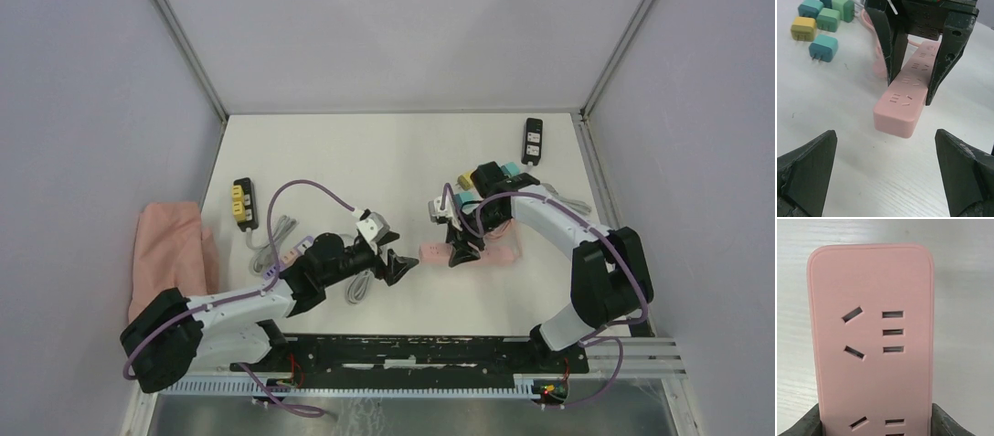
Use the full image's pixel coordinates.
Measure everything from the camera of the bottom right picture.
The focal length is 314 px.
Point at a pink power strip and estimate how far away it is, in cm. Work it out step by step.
Position in the image: (874, 336)
Edges: (818, 395), (931, 395)
Size in the image = 931 − 818 = 113 px
True size ≈ 4.3 cm
Depth = focal length × true size ÷ size in the image = 314 × 4.3 ÷ 113 = 11.9 cm
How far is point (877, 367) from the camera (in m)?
0.12
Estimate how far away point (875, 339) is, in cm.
11.2
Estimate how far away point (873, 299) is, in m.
0.11
